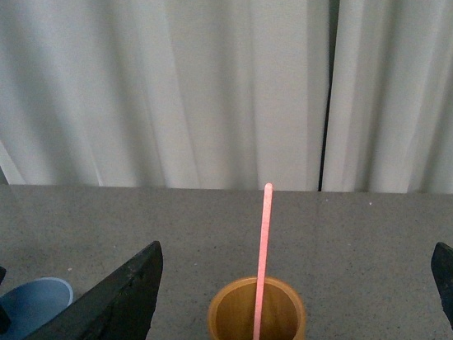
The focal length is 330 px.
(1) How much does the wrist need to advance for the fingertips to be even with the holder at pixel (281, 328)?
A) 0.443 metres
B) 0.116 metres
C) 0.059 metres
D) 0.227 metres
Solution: B
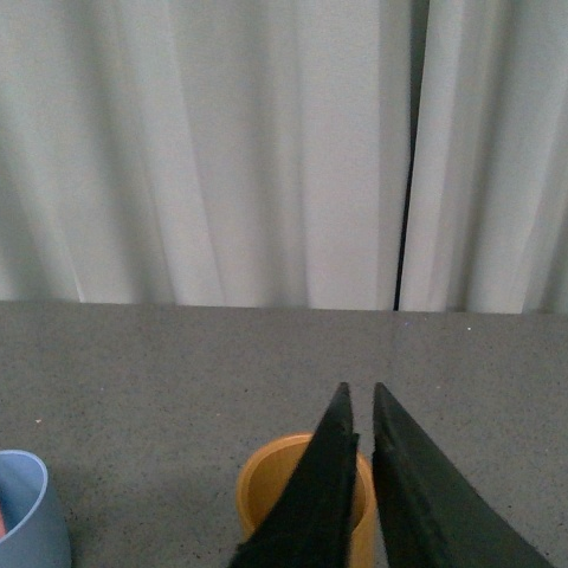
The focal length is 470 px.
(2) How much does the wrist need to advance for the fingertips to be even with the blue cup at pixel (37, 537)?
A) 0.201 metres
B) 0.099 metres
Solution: B
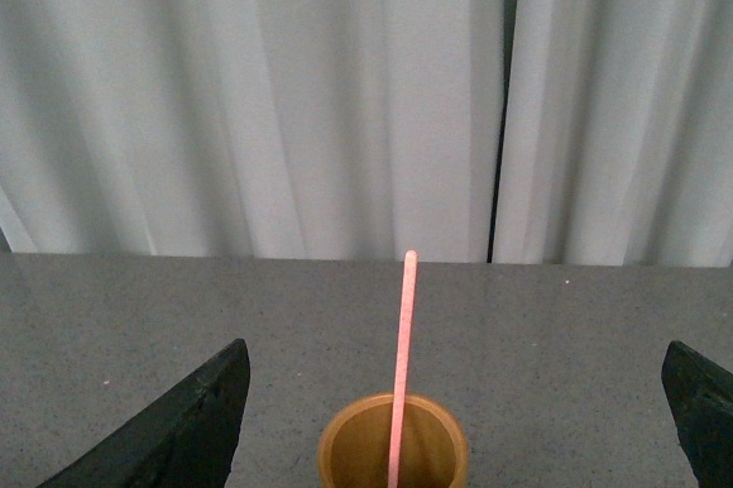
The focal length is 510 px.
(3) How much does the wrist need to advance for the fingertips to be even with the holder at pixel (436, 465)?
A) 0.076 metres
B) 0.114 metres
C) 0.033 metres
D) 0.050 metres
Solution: B
